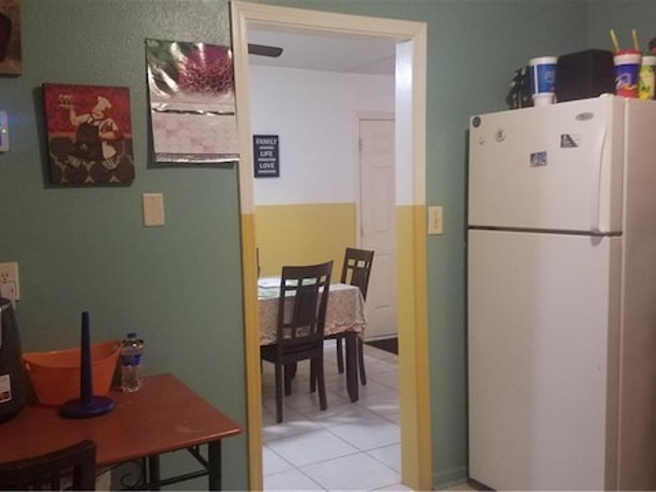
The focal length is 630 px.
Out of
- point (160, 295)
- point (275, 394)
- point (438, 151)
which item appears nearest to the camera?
point (160, 295)

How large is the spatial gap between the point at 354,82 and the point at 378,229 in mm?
1294

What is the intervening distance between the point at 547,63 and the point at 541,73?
40 millimetres

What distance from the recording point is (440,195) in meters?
2.68

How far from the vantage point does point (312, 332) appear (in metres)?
3.71

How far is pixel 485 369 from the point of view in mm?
2664

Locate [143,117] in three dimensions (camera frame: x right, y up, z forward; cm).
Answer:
(-62, 43, 208)

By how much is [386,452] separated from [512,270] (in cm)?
121

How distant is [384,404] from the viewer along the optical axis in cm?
386

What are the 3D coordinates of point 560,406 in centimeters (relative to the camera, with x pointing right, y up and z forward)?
(85, -59, 235)

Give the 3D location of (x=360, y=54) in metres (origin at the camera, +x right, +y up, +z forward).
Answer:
(0.24, 1.40, 4.62)

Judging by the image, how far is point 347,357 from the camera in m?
3.87

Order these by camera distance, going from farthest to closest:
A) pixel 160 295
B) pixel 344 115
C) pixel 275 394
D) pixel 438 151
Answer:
pixel 344 115 → pixel 275 394 → pixel 438 151 → pixel 160 295

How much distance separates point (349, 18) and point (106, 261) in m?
1.29

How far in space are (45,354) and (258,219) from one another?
321 centimetres

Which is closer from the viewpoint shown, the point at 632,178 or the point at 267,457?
the point at 632,178

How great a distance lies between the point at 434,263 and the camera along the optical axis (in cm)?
270

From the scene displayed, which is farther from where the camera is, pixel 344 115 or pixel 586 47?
pixel 344 115

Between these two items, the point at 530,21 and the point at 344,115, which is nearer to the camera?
the point at 530,21

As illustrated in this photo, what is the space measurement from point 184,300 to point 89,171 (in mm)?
546

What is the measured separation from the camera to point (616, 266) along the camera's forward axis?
2.17 metres

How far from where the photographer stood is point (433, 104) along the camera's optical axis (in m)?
2.64

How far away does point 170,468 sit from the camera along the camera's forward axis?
2193 millimetres
